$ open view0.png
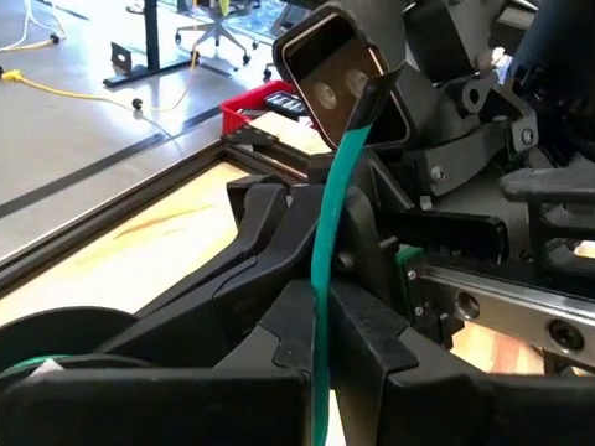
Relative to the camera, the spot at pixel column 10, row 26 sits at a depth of 9.7 ft.
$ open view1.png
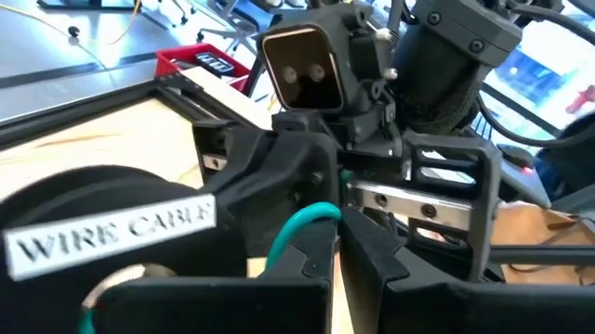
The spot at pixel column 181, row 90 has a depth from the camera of 1.7 ft.
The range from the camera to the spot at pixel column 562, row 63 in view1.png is 9.2 ft.
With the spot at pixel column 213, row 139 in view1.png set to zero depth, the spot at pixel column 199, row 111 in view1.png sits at 1.0 ft.
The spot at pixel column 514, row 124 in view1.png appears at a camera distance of 10.1 ft.
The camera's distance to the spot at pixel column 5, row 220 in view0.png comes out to 4.9 ft.
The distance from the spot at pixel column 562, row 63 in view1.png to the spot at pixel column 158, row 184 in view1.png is 12.6 ft.
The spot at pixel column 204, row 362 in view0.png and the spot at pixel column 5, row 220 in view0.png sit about 5.8 ft from each other.
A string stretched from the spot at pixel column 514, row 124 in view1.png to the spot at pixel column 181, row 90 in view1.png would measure 11.6 ft.
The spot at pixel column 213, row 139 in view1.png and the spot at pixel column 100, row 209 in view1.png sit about 0.4 ft from each other.
